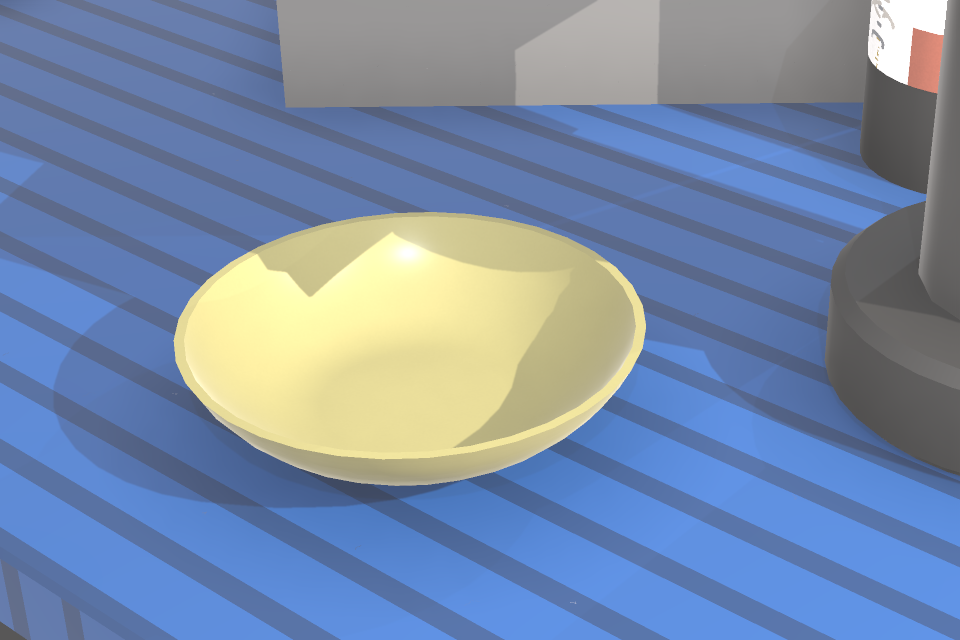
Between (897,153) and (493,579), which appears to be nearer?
(493,579)

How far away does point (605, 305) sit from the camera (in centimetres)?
58.3

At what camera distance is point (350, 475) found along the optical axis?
0.517 meters

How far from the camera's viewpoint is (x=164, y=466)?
560 millimetres

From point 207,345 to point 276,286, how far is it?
0.041 metres

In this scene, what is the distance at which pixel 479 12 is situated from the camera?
29.40 inches

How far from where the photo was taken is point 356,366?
596mm

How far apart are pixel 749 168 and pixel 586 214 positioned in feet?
0.232

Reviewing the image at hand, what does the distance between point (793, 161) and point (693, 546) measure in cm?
23.9

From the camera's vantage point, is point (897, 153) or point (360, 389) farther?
point (897, 153)

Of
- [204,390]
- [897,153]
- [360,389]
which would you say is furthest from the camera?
[897,153]

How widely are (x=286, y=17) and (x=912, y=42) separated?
243mm

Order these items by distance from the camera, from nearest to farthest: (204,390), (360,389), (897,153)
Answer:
(204,390)
(360,389)
(897,153)

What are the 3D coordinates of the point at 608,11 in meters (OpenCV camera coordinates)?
(0.050, -0.120, 0.745)

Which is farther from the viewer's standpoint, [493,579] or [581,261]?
[581,261]

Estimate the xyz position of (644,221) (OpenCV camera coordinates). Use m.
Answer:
(0.059, -0.035, 0.681)

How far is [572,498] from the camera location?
0.541 m

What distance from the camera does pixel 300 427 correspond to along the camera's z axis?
0.568 meters

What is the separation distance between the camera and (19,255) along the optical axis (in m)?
0.671

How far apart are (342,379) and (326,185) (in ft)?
0.460

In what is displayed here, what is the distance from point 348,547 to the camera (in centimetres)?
52.5

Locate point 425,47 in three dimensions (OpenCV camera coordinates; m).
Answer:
(-0.022, -0.108, 0.755)

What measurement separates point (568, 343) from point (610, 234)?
9.4 centimetres
